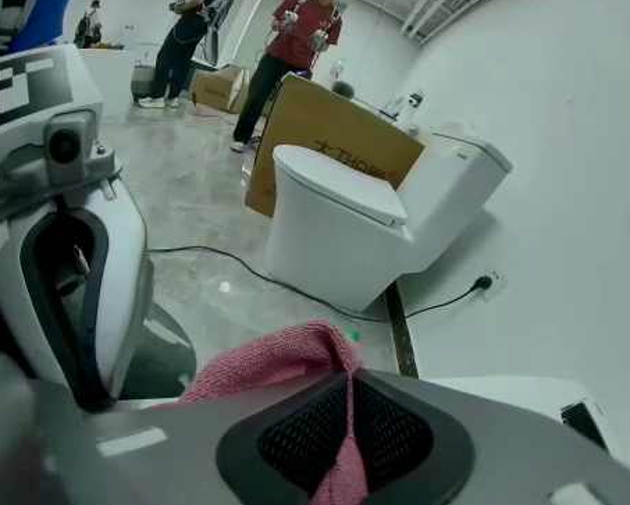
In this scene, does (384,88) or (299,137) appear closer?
(299,137)

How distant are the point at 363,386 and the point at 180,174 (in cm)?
132.4

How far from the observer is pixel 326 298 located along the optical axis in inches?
30.33

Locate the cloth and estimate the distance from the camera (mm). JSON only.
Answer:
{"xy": [276, 363], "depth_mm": 103}

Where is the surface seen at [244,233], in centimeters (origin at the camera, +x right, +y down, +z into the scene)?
(-30.6, -8.4, 90.3)

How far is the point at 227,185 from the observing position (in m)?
1.15

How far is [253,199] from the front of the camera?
3.381ft

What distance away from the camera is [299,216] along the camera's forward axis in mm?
590

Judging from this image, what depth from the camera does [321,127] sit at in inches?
32.34

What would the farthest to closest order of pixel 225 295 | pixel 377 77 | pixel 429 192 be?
pixel 377 77, pixel 225 295, pixel 429 192

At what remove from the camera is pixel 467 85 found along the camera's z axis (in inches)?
35.85

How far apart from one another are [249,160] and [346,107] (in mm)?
983

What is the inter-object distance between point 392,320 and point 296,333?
0.84m

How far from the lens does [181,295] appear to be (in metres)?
0.58

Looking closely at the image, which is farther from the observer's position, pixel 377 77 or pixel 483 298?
pixel 377 77

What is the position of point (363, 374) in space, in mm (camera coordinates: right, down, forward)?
(24, 64, 97)

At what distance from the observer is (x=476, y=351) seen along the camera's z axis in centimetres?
41.5

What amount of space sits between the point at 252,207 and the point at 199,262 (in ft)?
1.48
